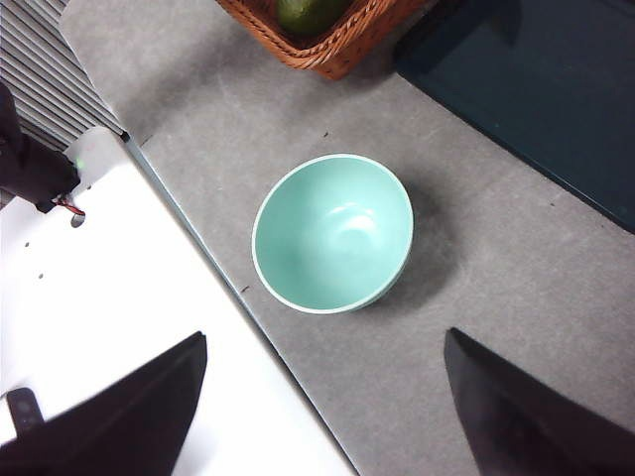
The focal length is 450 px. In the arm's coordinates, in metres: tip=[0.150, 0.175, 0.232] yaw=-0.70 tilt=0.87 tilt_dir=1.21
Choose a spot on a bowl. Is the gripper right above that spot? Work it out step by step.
Bowl: at (332, 233)
Going straight down, the gripper lands at: (438, 405)
Gap right in the picture: about -0.072 m
Gap up in the picture: about 0.133 m
Picture right, in the arm's axes = (cos(yaw), sin(yaw)) = (cos(-0.70), sin(-0.70)) = (0.765, -0.644)
Picture up, in the arm's axes = (-sin(yaw), cos(yaw)) = (0.644, 0.765)
Move = gap right * picture right + gap up * picture up = -0.072 * (0.765, -0.644) + 0.133 * (0.644, 0.765) = (0.031, 0.148) m
Target = tip + move = (0.150, 0.175) + (0.031, 0.148) = (0.181, 0.323) m
Length of the move = sqrt(0.031^2 + 0.148^2) = 0.151 m
Lined up (within 0.02 m)? 0.151 >= 0.02, so no
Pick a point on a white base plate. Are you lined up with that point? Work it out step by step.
White base plate: at (119, 297)
Going straight down, the gripper lands at: (438, 405)
Gap right in the picture: about -0.289 m
Gap up in the picture: about 0.101 m
Picture right, in the arm's axes = (cos(yaw), sin(yaw)) = (cos(-0.70), sin(-0.70)) = (0.765, -0.644)
Picture up, in the arm's axes = (-sin(yaw), cos(yaw)) = (0.644, 0.765)
Move = gap right * picture right + gap up * picture up = -0.289 * (0.765, -0.644) + 0.101 * (0.644, 0.765) = (-0.156, 0.263) m
Target = tip + move = (0.150, 0.175) + (-0.156, 0.263) = (-0.006, 0.438) m
Length of the move = sqrt((-0.156)^2 + 0.263^2) = 0.306 m
Lined up (within 0.02 m)? 0.306 >= 0.02, so no
